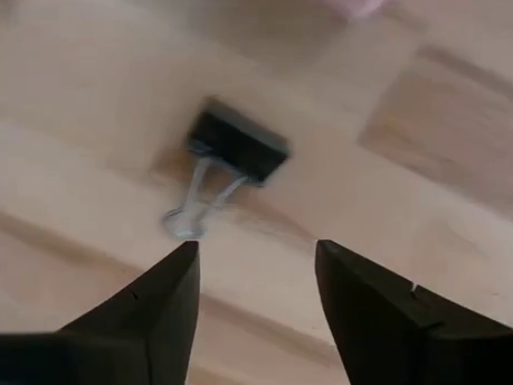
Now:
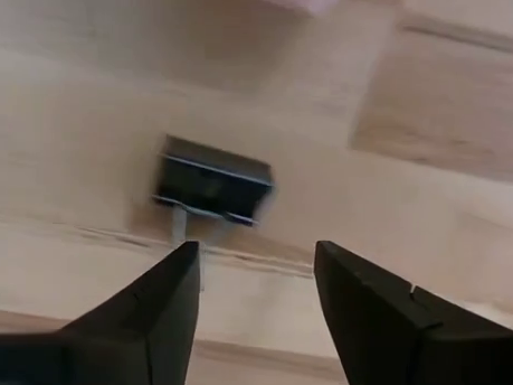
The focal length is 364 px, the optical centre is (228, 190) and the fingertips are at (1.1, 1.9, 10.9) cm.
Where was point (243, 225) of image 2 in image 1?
[252, 186]
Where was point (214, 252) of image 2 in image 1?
[220, 207]
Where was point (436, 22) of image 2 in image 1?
[451, 55]
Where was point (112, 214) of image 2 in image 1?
[144, 153]
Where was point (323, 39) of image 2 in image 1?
[355, 44]
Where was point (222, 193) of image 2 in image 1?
[243, 155]
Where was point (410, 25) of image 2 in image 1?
[429, 51]
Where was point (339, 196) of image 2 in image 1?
[338, 181]
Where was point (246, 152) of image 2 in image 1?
[272, 125]
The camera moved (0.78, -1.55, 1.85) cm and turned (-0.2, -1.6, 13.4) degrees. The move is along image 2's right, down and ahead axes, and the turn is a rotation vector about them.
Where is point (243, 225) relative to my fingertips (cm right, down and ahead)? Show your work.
In image 1: (252, 186)
Lens distortion: small
Corrected for the turn = (252, 186) rotated by (0.2, 1.6, -13.4) degrees = (260, 178)
Disparity in y = 178 - 225 = -47 px
Pixels from centre = 178 - 190 = -12 px
Depth = (focal length * move down - pixels from centre * move ahead) / disparity = (364 * (-1.55) - (-12) * 1.85) / (-47) = (-564.2 - (-22.2)) / (-47) = -542 / (-47) = 11.5 cm
Right of the camera = (x - centre x) * depth / focal length = (243 - 228) * 11.5 / 364 = 0.5 cm
Down from the camera = (y - centre y) * depth / focal length = (225 - 190) * 11.5 / 364 = 1.1 cm
Offset = (right, down, depth) - fingertips = (0.5, 1.1, 11.5) - (1.1, 1.9, 10.9) = (-0.6, -0.8, 0.6) cm
Would the fingertips close on that exact spot? maybe
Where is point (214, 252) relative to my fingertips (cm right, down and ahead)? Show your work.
In image 1: (220, 207)
Lens distortion: small
Corrected for the turn = (220, 207) rotated by (0.2, 1.6, -13.4) degrees = (234, 206)
Disparity in y = 206 - 252 = -46 px
Pixels from centre = 206 - 190 = 16 px
Depth = (focal length * move down - pixels from centre * move ahead) / disparity = (364 * (-1.55) - 16 * 1.85) / (-46) = (-564.2 - 29.6) / (-46) = -593.8 / (-46) = 12.9 cm
Right of the camera = (x - centre x) * depth / focal length = (214 - 228) * 12.9 / 364 = -0.5 cm
Down from the camera = (y - centre y) * depth / focal length = (252 - 190) * 12.9 / 364 = 2.2 cm
Offset = (right, down, depth) - fingertips = (-0.5, 2.2, 12.9) - (1.1, 1.9, 10.9) = (-1.6, 0.3, 2.0) cm
Would the fingertips close on that exact spot? no
